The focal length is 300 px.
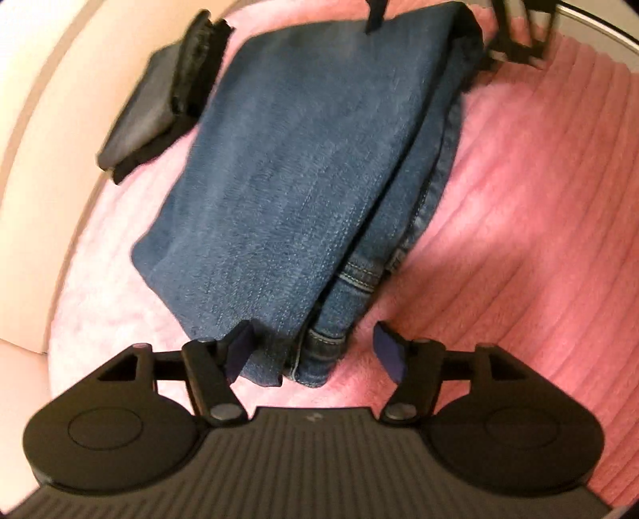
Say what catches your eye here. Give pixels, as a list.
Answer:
- pink bedspread (519, 240)
- cream wall (32, 120)

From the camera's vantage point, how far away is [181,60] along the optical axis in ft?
1.23

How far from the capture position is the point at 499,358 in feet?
0.27

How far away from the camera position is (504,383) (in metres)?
0.07

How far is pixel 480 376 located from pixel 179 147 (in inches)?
17.91

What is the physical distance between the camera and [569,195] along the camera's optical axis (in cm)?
13.0

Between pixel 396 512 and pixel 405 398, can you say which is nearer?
pixel 396 512

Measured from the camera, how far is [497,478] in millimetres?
37

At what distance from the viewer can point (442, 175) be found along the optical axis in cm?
16.8

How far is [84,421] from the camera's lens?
4.6 centimetres

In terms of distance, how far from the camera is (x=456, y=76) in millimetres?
157

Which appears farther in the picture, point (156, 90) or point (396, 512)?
point (156, 90)

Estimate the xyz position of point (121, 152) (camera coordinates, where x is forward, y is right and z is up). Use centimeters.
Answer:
(42.1, -35.3, 20.2)

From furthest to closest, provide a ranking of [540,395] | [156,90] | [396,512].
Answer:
[156,90]
[540,395]
[396,512]

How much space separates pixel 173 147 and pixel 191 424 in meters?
0.45

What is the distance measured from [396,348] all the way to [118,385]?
0.301 ft

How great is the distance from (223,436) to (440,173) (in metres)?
0.18

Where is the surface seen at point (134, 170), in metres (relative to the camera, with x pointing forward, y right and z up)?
(0.451, -0.337, 0.173)
